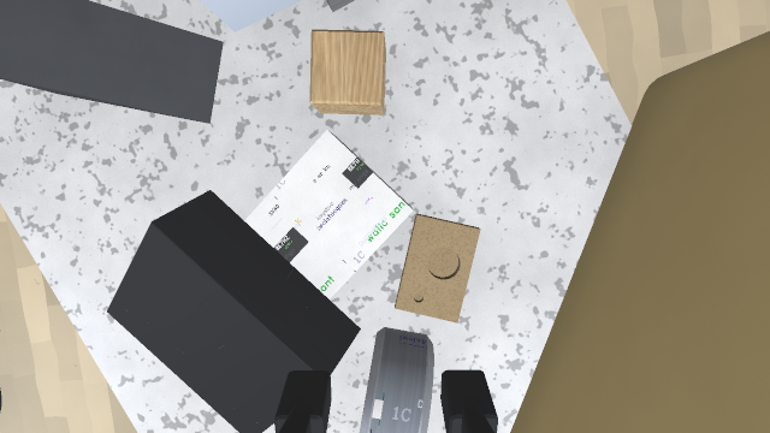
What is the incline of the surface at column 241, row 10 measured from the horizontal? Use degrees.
90°

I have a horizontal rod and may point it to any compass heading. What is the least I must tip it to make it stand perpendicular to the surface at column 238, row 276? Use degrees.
29°

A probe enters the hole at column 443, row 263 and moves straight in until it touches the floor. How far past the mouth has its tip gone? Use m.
0.009 meters

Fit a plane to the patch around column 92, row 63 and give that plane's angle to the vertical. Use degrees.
59°

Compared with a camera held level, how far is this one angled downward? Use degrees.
85°

